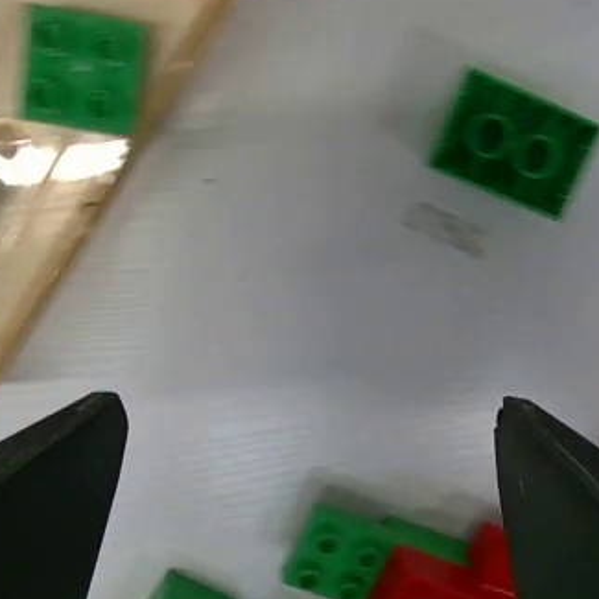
- If a hand at the photo's centre reaches for the darker green brick located at (87, 69), does it go left or right?
- Left
- Scanning sideways across the image, starting from which edge, right or left, would the darker green brick located at (87, 69) turn up later?
- Right
